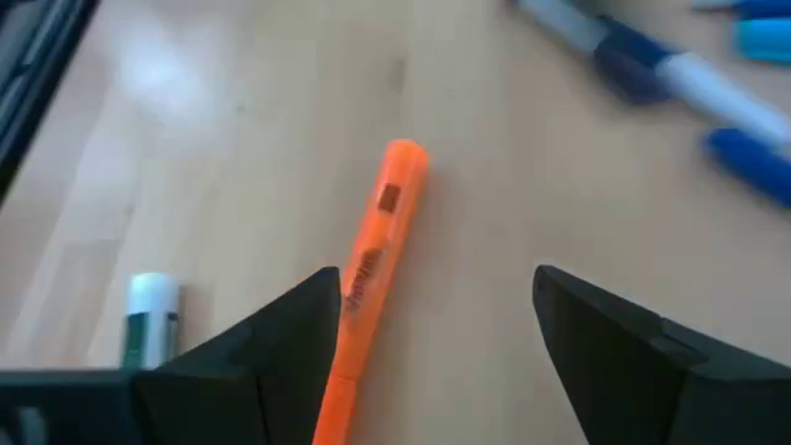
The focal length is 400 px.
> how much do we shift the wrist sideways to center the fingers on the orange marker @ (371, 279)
left by 1.8 centimeters
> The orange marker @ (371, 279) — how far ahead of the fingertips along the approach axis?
roughly 3.3 centimeters
